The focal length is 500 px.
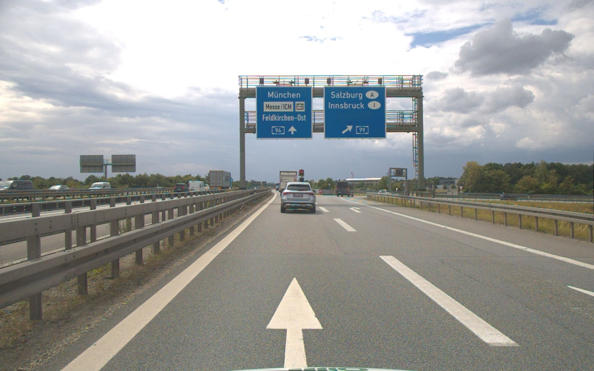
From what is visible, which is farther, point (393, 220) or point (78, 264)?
point (393, 220)

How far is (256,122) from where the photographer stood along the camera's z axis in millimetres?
41624

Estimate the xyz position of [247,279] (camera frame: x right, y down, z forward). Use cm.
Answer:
(-85, 146, 788)

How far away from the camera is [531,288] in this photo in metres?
7.41

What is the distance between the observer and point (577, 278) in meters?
8.24

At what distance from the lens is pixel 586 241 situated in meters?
14.3

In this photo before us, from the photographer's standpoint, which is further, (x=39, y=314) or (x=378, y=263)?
(x=378, y=263)

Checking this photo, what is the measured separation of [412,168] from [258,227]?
2698 cm

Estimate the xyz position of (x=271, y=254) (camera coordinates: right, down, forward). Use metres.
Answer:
(-0.66, 1.49, 10.80)

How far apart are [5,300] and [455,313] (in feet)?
15.5

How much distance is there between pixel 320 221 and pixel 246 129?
23.1m

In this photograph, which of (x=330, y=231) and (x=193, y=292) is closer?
(x=193, y=292)

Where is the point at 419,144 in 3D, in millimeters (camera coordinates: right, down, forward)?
(10172, -3122, 42989)

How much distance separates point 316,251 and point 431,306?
17.2 ft

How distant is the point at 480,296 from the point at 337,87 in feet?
120

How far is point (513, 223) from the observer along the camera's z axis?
852 inches

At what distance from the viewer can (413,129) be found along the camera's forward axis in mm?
43012

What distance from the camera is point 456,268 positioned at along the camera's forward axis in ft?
29.9

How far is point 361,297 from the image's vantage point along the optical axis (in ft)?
21.8

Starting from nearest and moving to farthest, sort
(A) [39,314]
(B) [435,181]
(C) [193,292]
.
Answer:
(A) [39,314] < (C) [193,292] < (B) [435,181]

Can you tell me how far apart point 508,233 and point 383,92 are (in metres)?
27.7

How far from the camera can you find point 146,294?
22.3 ft

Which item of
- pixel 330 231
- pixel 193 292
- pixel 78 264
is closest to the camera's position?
pixel 78 264
